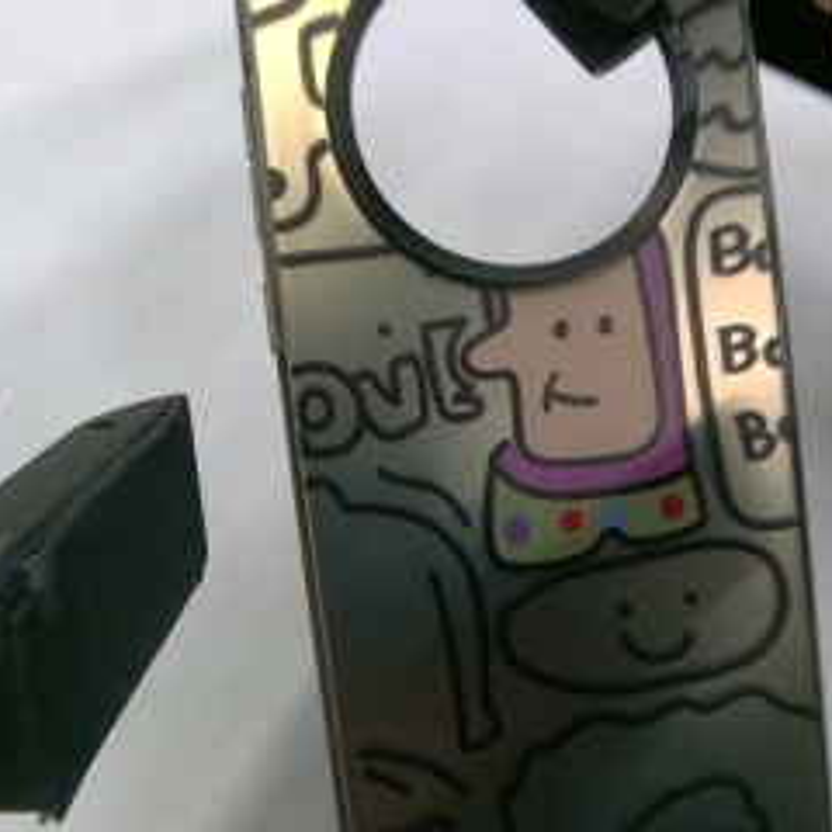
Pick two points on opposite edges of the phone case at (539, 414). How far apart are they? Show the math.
True size ≈ 6.9 cm
Endpoints: (293, 440), (789, 389)
Size in the image = sqrt((789 - 293)^2 + (440 - 389)^2) = 499 px
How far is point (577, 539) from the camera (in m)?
0.093
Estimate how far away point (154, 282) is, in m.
0.215
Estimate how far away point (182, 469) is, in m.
0.108
